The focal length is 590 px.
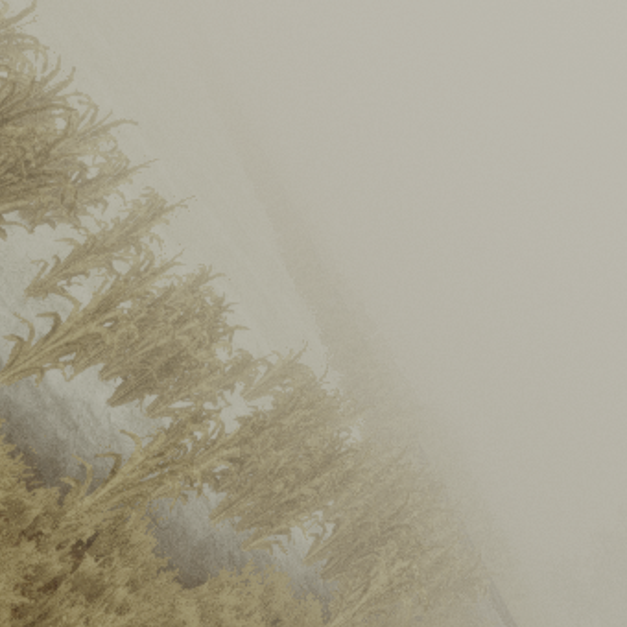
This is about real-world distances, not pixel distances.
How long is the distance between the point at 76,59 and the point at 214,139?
60.7ft

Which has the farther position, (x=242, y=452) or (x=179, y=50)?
(x=179, y=50)

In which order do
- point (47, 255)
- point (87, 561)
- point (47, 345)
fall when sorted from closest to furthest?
point (87, 561), point (47, 345), point (47, 255)

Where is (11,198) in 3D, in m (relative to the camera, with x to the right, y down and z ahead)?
(-2.78, -1.15, 6.17)

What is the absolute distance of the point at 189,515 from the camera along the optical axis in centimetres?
836

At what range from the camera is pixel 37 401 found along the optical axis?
7.03 metres

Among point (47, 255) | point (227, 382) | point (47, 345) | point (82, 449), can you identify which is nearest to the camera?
point (47, 345)

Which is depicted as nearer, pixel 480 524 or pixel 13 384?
pixel 13 384

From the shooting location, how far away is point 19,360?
6542 mm

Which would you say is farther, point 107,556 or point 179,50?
point 179,50

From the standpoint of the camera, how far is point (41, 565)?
5.53 m

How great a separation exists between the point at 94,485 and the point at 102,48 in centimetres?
2037

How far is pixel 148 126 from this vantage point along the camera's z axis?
2220 centimetres

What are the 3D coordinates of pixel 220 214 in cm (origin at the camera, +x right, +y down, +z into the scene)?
(-352, -410, 2445)

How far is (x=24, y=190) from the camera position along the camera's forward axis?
616 cm

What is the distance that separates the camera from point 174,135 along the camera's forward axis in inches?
1012

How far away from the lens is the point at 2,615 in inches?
180

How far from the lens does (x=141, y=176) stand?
17496 mm

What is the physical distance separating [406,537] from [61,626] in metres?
6.53

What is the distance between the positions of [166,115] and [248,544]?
876 inches

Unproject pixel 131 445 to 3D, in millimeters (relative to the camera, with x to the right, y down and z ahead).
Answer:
(-2156, 1572, 8180)
